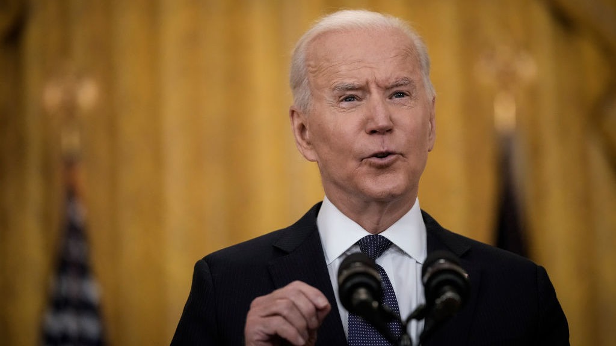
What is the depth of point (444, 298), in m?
3.746
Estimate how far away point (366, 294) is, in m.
3.736
